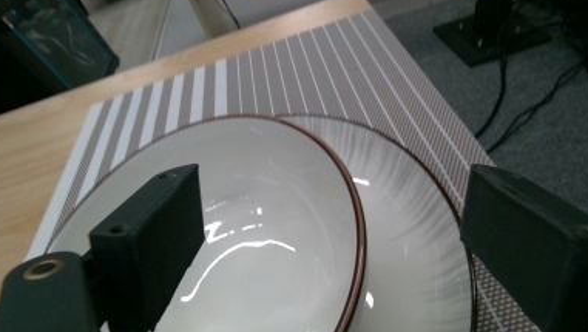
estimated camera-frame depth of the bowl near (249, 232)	19.1 centimeters
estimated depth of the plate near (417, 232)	15.2 centimeters
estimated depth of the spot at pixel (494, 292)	14.2 centimeters
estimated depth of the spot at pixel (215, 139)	15.3 centimeters
